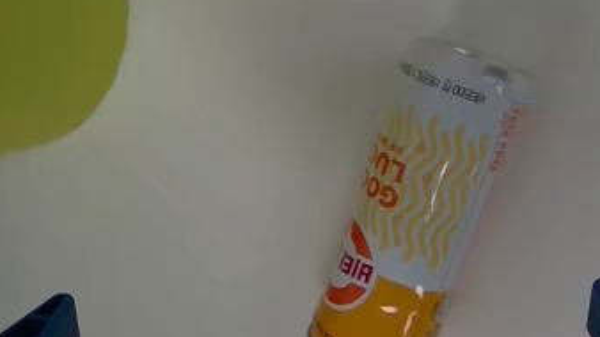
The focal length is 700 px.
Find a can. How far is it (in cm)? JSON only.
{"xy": [419, 238], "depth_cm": 25.7}
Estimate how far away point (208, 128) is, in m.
0.35
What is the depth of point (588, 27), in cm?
27.7
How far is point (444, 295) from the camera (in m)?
0.27
